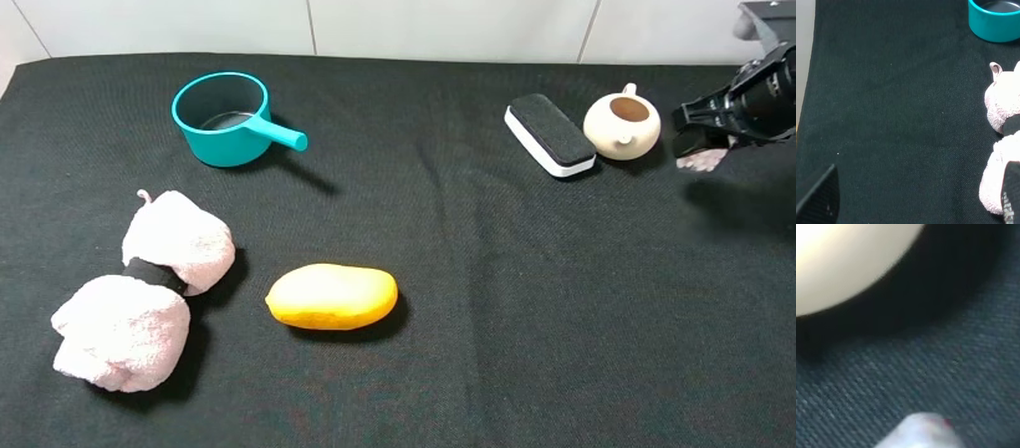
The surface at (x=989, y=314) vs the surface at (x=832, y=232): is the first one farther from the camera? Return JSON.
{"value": true}
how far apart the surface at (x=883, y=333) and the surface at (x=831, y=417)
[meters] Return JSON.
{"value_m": 0.029}
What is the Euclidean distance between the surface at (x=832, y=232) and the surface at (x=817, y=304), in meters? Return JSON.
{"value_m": 0.020}
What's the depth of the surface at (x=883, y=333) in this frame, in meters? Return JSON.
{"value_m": 0.190}
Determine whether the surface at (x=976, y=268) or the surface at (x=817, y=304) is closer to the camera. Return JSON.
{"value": "surface at (x=817, y=304)"}
